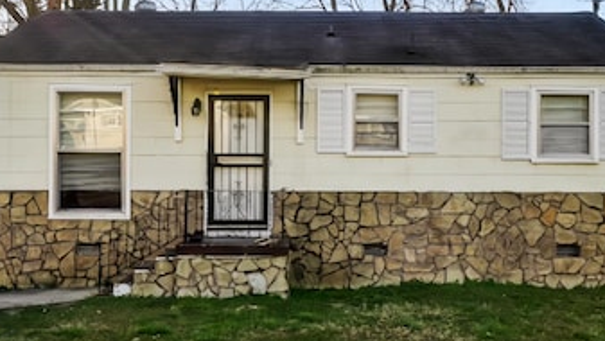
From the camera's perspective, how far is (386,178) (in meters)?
9.22

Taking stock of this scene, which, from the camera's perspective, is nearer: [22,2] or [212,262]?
[212,262]

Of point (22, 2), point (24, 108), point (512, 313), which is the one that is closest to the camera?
point (512, 313)

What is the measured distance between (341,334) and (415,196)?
3217 mm

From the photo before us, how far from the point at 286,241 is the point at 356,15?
4527mm

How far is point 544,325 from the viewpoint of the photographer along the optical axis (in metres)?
7.03

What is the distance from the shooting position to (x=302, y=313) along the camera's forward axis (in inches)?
290

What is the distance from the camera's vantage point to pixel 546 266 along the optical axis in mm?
9225

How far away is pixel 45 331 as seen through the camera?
6.55 metres

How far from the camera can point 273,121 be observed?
9.25 m

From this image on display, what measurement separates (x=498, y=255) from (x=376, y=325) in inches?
122

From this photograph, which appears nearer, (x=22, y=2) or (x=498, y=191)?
(x=498, y=191)

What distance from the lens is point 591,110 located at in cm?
922

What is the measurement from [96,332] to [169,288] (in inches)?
70.0

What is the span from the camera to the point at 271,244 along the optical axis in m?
8.68

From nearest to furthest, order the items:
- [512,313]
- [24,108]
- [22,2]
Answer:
[512,313] → [24,108] → [22,2]

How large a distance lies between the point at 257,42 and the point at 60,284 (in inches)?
184

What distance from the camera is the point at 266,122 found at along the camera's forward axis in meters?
9.35

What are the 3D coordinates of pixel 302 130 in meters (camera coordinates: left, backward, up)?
(-0.01, -9.18, 0.59)

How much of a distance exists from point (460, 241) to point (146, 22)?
6359mm

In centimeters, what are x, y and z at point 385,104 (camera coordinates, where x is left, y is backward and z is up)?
(-123, -932, 97)

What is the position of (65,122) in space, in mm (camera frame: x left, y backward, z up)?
(3389, -9211, 686)
